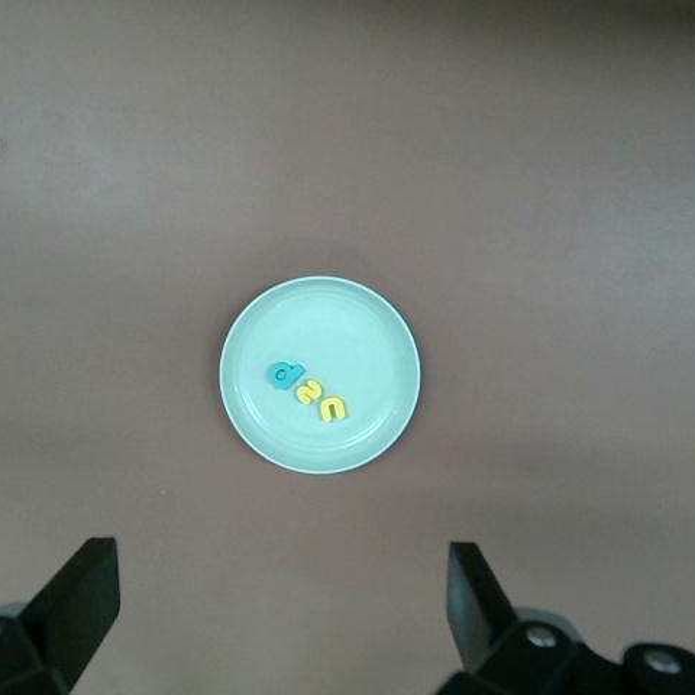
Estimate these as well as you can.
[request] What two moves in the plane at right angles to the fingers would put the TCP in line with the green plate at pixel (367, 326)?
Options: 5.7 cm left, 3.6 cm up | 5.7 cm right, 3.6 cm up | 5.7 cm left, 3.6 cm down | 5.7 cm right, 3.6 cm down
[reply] 5.7 cm right, 3.6 cm up
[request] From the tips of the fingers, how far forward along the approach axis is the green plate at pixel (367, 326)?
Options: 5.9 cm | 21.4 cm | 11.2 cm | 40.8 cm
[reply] 40.8 cm
